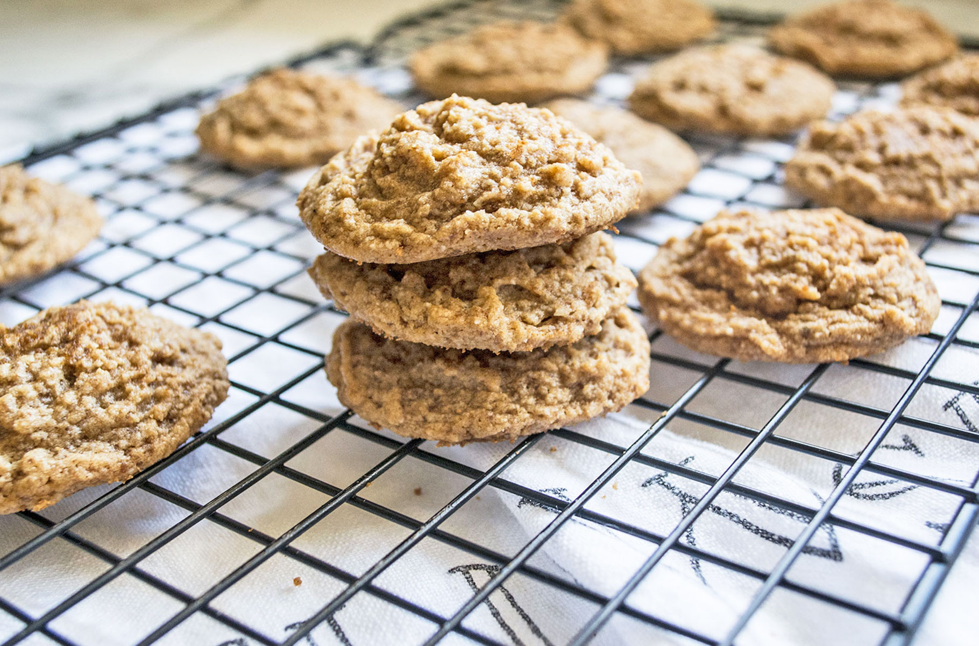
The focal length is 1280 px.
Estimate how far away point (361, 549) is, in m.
0.259
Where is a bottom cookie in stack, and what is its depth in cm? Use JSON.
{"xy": [486, 341], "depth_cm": 25.9}
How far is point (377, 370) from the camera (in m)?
0.279
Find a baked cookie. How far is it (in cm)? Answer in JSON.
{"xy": [464, 183], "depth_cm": 25.4}
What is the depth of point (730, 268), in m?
0.308
